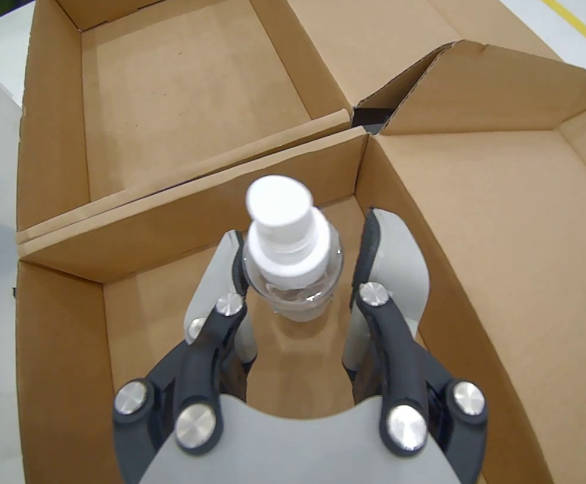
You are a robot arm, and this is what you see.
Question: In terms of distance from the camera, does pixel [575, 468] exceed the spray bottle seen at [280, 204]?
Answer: yes

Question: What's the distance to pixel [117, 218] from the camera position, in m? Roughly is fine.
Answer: About 0.16 m from the camera.

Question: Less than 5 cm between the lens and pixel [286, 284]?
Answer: no

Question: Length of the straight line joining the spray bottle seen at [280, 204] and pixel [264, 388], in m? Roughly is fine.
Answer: Somewhere around 0.15 m.

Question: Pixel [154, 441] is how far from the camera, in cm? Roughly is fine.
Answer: It's about 6 cm away.

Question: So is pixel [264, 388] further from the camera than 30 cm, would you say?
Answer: no

